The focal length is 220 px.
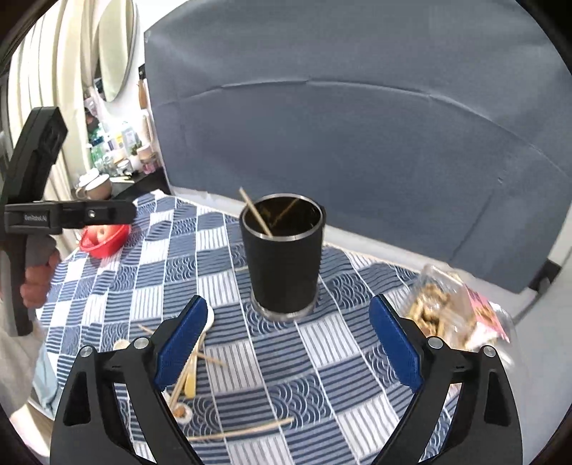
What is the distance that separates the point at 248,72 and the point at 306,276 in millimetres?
406

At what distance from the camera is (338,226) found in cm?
48.0

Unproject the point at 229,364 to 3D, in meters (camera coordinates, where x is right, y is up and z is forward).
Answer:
(-0.079, -0.182, 0.269)

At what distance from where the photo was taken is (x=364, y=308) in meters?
0.333

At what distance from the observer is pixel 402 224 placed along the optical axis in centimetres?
39.1

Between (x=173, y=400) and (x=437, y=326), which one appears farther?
(x=437, y=326)

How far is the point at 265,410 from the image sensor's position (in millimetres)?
217

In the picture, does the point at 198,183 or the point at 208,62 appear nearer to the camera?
the point at 208,62

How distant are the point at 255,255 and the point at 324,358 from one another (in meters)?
0.175

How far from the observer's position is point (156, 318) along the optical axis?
12.62 inches

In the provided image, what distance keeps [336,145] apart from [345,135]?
0.027 meters

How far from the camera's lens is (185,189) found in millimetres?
707

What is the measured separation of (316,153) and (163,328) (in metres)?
0.394

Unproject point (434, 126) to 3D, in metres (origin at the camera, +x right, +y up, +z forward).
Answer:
(0.235, 0.174, 0.255)

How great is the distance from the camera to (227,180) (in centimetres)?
57.3

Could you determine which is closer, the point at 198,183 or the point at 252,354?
the point at 252,354

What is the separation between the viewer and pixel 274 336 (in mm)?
305

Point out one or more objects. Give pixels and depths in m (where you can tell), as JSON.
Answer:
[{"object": "tall black cylindrical metal holder", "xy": [282, 258], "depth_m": 0.246}, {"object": "blue-and-white checked cloth", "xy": [322, 358], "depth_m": 0.274}, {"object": "red plastic basket", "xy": [105, 244], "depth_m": 0.402}, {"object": "clear snack packet", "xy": [450, 315]}]
